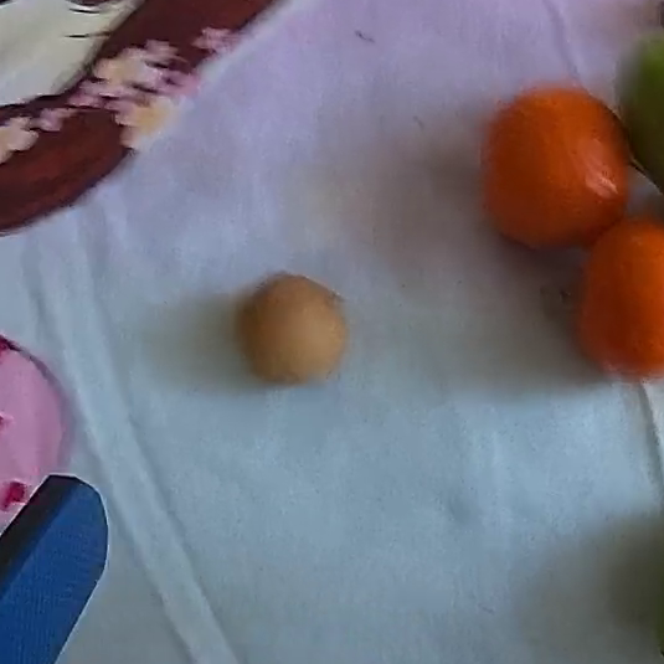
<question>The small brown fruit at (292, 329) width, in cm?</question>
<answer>2.5cm.</answer>
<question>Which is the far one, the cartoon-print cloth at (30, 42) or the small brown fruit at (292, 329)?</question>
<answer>The cartoon-print cloth.</answer>
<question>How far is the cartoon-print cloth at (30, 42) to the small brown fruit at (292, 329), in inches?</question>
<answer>5.7in.</answer>
